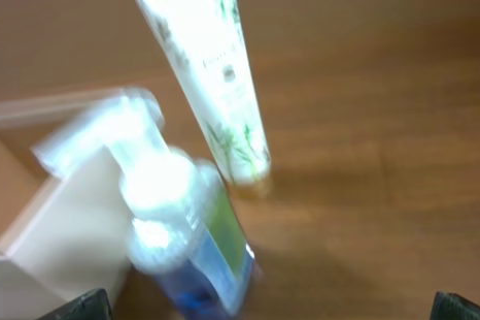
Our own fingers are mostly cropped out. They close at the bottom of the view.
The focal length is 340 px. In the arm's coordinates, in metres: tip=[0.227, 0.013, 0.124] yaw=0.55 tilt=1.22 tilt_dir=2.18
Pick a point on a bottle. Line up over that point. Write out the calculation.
Bottle: at (196, 248)
Spot straight below the gripper: below the picture
Gap right in the picture ~ -0.058 m
Gap up in the picture ~ 0.065 m
Picture right, in the arm's axes = (cos(yaw), sin(yaw)) = (cos(0.55), sin(0.55)) = (0.853, 0.523)
Picture up, in the arm's axes = (-sin(yaw), cos(yaw)) = (-0.523, 0.853)
Move = gap right * picture right + gap up * picture up = -0.058 * (0.853, 0.523) + 0.065 * (-0.523, 0.853) = (-0.083, 0.025) m
Target = tip + move = (0.227, 0.013) + (-0.083, 0.025) = (0.144, 0.038) m
Distance to move = sqrt((-0.083)**2 + 0.025**2) = 0.087 m
Lined up to begin with (within 0.02 m)? 0.087 >= 0.02, so no
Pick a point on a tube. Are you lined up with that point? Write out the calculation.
Tube: at (211, 88)
Spot straight below the gripper: below the picture
Gap right in the picture ~ -0.056 m
Gap up in the picture ~ 0.184 m
Picture right, in the arm's axes = (cos(yaw), sin(yaw)) = (cos(0.55), sin(0.55)) = (0.853, 0.523)
Picture up, in the arm's axes = (-sin(yaw), cos(yaw)) = (-0.523, 0.853)
Move = gap right * picture right + gap up * picture up = -0.056 * (0.853, 0.523) + 0.184 * (-0.523, 0.853) = (-0.144, 0.128) m
Target = tip + move = (0.227, 0.013) + (-0.144, 0.128) = (0.083, 0.141) m
Distance to move = sqrt((-0.144)**2 + 0.128**2) = 0.193 m
Lined up (within 0.02 m)? 0.193 >= 0.02, so no
